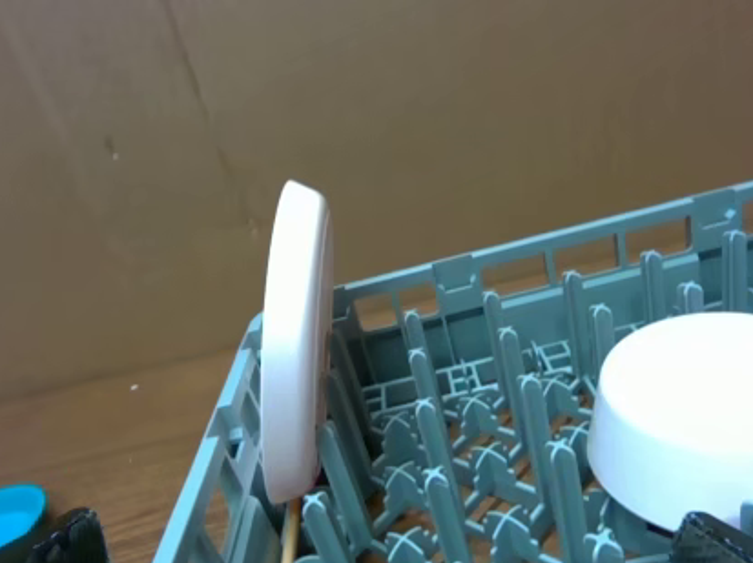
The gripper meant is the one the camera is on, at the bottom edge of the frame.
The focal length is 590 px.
Does the end effector need a leftward or rightward shift to align with the white bowl seen at [730, 425]? Reply in plain English.
=> Going by the photo, right.
Along the tool's pointing axis, how far past the tip is the white bowl seen at [730, 425]? A rough figure will do. Reply in plain English.
=> Estimated 118 mm.
